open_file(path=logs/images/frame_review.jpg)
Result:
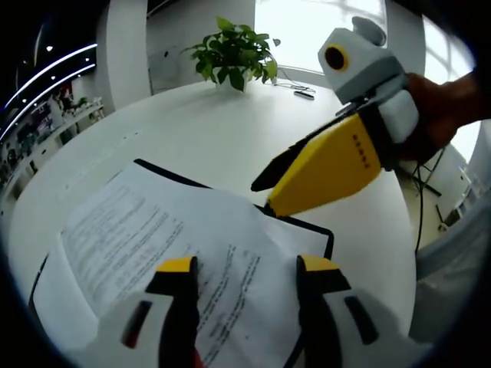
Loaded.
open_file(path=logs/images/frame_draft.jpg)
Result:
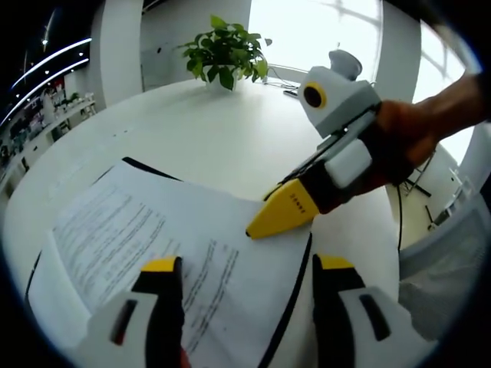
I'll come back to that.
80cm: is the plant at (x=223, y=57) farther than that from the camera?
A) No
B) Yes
A) No
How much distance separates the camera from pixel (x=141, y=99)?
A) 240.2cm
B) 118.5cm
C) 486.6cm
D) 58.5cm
D) 58.5cm
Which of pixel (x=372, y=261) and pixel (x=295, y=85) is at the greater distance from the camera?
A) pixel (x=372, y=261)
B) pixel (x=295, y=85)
B) pixel (x=295, y=85)
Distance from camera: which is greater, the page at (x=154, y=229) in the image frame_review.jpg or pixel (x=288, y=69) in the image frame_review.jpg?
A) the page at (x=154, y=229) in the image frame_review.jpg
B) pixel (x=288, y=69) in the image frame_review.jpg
B) pixel (x=288, y=69) in the image frame_review.jpg
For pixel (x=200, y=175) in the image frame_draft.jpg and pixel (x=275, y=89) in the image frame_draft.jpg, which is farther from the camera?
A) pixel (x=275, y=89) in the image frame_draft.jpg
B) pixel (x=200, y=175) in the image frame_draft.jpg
A) pixel (x=275, y=89) in the image frame_draft.jpg
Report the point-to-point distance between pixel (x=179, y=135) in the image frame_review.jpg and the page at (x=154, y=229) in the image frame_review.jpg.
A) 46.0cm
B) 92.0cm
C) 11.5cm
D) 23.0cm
D) 23.0cm
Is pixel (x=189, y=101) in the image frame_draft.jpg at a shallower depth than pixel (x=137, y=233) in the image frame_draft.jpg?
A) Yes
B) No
B) No
